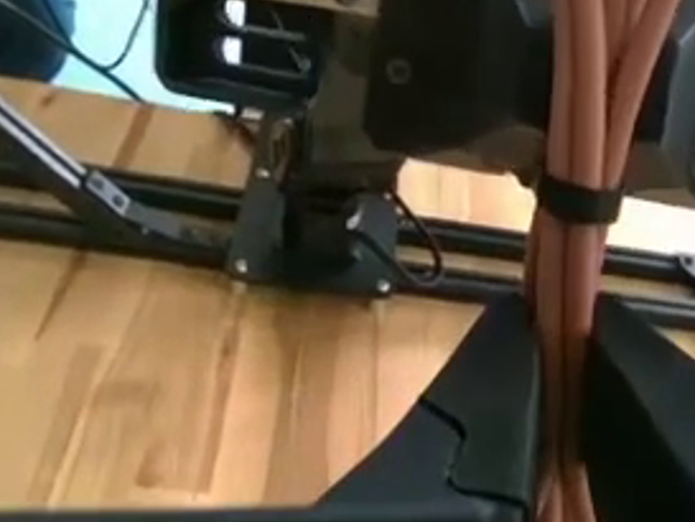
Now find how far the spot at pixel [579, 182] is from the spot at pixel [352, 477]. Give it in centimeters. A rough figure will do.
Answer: 4
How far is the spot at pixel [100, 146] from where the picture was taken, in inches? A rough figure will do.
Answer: 29
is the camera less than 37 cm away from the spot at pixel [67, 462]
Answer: No
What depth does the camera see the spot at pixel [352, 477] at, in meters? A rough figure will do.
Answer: 0.07
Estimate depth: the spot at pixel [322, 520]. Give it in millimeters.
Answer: 37
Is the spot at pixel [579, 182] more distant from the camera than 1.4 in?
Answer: Yes
